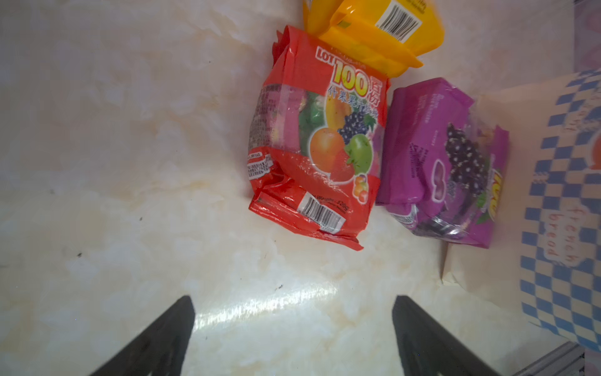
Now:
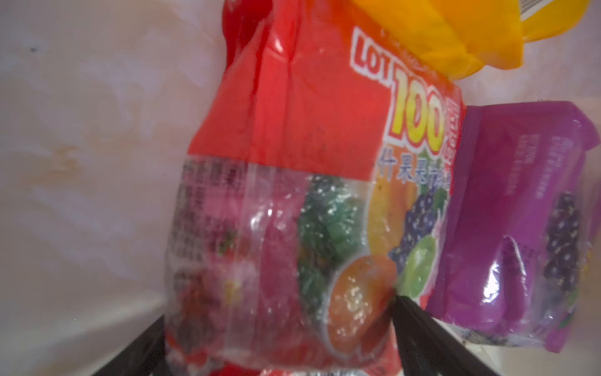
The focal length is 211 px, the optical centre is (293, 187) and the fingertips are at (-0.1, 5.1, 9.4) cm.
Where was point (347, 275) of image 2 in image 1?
[318, 133]
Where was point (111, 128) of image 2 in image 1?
[229, 90]
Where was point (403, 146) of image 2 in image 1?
[340, 87]
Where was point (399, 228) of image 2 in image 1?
[342, 121]
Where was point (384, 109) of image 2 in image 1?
[330, 72]
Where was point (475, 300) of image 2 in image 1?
[401, 179]
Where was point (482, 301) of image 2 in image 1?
[405, 179]
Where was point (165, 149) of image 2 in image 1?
[246, 100]
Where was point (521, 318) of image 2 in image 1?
[431, 195]
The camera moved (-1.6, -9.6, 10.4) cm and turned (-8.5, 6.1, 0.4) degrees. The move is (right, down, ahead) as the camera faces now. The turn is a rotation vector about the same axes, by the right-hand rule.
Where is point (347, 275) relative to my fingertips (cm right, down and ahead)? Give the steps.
In image 1: (318, 133)
Lens distortion: small, but non-square pixels can throw off triangulation
Estimated depth ~ 7.0 cm
Right of the camera ~ 1.8 cm
Down from the camera ~ 2.7 cm
Offset = (right, down, depth) - fingertips = (1.8, 2.7, 7.0) - (-0.1, 5.1, 9.4) = (1.9, -2.4, -2.4) cm
Is that point where the fingertips would close? no
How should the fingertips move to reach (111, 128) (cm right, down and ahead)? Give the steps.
In image 1: (229, 90)
Lens distortion: small
With the camera's turn undone = (229, 90) rotated by (8.5, -6.1, -0.4) degrees = (196, 44)
Disparity in x = 196 - 111 = 85 px
Pixels from centre = 196 - 293 = -97 px
Depth = (focal length * move right - pixels from centre * move ahead) / disparity = (211 * (-1.6) - (-97) * 10.4) / 85 = (-337.6 - (-1008.8)) / 85 = 671.2 / 85 = 7.9 cm
Right of the camera = (x - centre x) * depth / focal length = (111 - 293) * 7.9 / 211 = -6.8 cm
Down from the camera = (y - centre y) * depth / focal length = (128 - 187) * 7.9 / 211 = -2.2 cm
Offset = (right, down, depth) - fingertips = (-6.8, -2.2, 7.9) - (-0.1, 5.1, 9.4) = (-6.7, -7.3, -1.5) cm
Is that point where the fingertips would close? no
